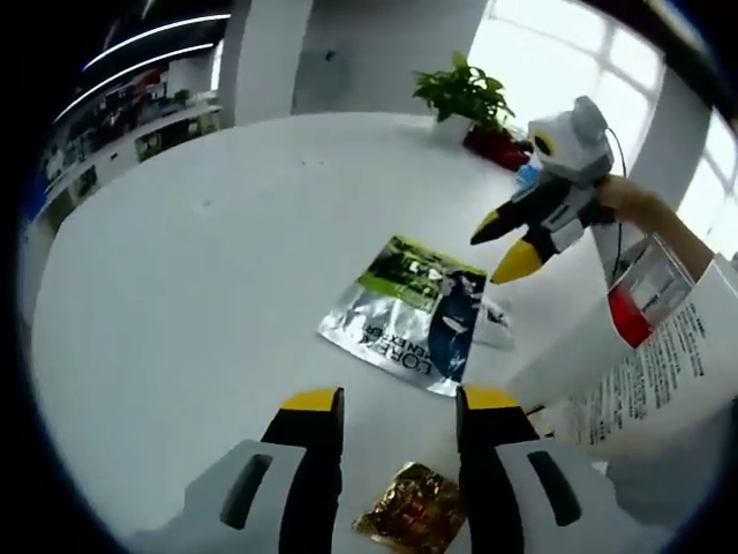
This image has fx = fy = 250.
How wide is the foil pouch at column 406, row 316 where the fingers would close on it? 12.0 centimeters.
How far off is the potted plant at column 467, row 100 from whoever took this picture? 60.8 centimeters.
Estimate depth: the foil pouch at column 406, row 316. 21.0 centimeters.
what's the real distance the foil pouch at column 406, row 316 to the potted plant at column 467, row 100 77.9 centimeters.
